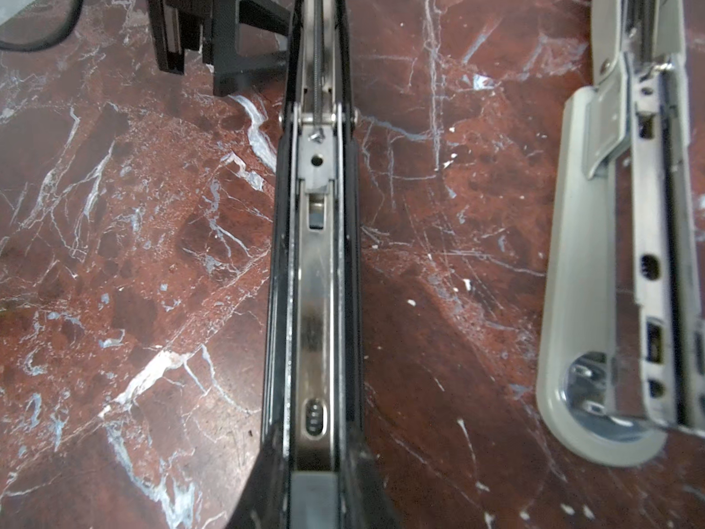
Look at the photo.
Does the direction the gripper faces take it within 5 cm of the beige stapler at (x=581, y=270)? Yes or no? no
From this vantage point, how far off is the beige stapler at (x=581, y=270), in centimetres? 12.2 cm
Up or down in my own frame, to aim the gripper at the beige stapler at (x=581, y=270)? up
